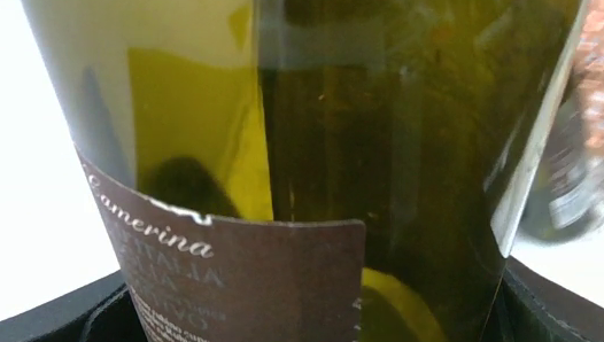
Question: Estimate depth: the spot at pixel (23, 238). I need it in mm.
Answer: ~611 millimeters

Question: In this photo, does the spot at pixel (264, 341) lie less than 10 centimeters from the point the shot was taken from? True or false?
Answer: true

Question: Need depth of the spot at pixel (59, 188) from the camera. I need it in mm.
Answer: ~632 millimeters

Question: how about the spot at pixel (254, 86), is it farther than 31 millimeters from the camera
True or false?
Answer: true

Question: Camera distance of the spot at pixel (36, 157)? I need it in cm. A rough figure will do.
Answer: ~61 centimeters

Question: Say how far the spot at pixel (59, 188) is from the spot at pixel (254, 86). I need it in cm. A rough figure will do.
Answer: ~65 centimeters

